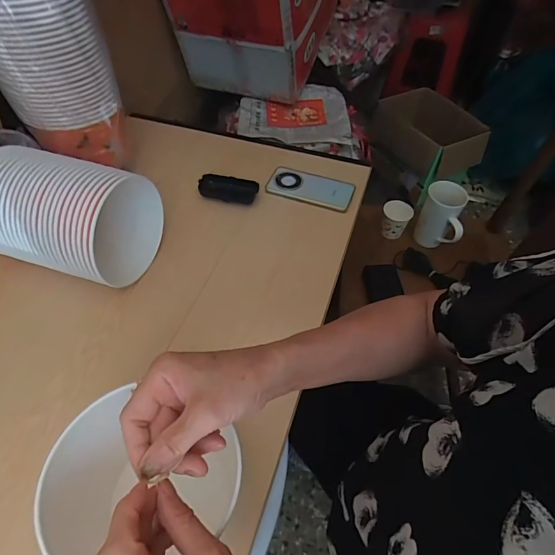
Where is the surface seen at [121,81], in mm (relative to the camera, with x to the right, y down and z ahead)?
(-444, -559, 1107)

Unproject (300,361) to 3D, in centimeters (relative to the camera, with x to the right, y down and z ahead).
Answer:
(2.0, 7.2, 32.7)

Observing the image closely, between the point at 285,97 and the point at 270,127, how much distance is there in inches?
4.77

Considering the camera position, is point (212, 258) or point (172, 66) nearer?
point (212, 258)

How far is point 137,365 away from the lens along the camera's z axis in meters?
0.543

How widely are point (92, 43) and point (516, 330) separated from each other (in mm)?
670

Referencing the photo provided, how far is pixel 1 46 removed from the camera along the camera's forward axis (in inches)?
20.89

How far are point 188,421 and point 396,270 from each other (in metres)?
0.712

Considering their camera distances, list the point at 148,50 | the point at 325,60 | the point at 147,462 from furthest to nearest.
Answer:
the point at 325,60 → the point at 148,50 → the point at 147,462

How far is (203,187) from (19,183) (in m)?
0.305

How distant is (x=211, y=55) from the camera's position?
1131 millimetres

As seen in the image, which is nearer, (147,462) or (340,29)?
(147,462)

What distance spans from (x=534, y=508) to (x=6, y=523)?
1.631 ft

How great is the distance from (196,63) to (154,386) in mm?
1160

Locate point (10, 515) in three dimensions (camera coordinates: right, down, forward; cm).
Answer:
(-28.8, 25.7, 41.8)

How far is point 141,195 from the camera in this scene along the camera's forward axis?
568 millimetres

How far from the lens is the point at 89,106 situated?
0.627m

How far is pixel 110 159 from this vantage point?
2.307 ft

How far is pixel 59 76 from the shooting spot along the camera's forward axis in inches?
22.66

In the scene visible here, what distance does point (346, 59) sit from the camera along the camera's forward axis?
4.552ft

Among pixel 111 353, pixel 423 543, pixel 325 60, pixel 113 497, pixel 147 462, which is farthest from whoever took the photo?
pixel 325 60

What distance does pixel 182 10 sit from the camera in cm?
102.3

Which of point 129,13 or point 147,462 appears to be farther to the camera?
point 129,13
